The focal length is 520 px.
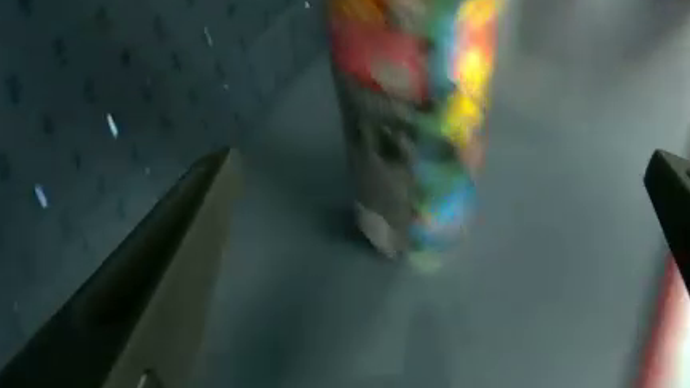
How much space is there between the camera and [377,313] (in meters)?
0.298

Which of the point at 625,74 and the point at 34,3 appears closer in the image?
the point at 34,3

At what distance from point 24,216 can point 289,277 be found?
0.135 m

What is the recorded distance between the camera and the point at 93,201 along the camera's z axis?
29.0 centimetres

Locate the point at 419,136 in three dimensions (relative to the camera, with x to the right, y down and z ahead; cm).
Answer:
(3.0, -2.3, 21.1)

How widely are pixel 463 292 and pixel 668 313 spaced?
115 mm

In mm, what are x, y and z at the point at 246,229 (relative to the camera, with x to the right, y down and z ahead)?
(-61, 23, 343)

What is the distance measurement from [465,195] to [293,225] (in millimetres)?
122

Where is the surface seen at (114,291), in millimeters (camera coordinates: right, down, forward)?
(-36, 16, 88)

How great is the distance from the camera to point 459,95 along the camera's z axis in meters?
0.197

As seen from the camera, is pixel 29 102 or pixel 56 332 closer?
pixel 56 332

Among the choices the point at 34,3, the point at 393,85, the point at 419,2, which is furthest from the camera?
the point at 34,3

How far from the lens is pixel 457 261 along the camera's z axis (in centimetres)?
30.9

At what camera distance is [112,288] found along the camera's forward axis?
0.290 feet

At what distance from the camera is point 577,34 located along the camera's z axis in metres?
0.406

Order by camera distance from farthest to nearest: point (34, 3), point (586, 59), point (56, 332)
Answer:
point (586, 59), point (34, 3), point (56, 332)

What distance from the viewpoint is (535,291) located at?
0.291 m

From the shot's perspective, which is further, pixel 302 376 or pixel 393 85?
pixel 302 376

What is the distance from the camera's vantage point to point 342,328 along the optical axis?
0.296 meters

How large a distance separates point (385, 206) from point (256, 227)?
0.113 meters

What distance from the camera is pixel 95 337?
7.9 cm

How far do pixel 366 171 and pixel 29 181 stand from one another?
0.500 ft

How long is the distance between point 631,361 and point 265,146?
0.874 ft
